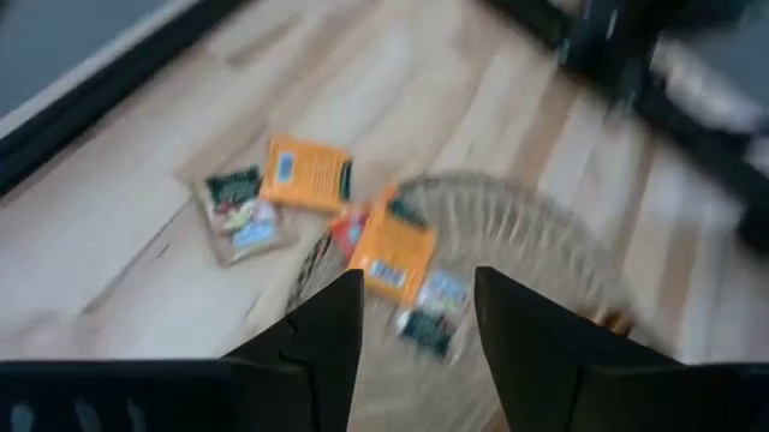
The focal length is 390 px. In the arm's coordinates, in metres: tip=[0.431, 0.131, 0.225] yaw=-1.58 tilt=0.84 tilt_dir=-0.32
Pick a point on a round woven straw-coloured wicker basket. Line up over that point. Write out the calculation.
Round woven straw-coloured wicker basket: pixel (508, 232)
Going straight down, the gripper lands at: (309, 359)
Offset right in the image ≈ 0.187 m
Offset up in the image ≈ 0.125 m
Image right, in the arm's axes = (cos(yaw), sin(yaw)) = (cos(-1.58), sin(-1.58)) = (-0.009, -1.000)
Image up, in the arm's axes = (-sin(yaw), cos(yaw)) = (1.000, -0.009)
Move = offset right * image right + offset up * image up = 0.187 * (-0.009, -1.000) + 0.125 * (1.000, -0.009) = (0.123, -0.188) m
Goal = tip + move = (0.431, 0.131) + (0.123, -0.188) = (0.554, -0.057) m
Distance to move = sqrt(0.123^2 + (-0.188)^2) = 0.225 m
Lined up before the move (within 0.02 m)? 0.225 >= 0.02, so no
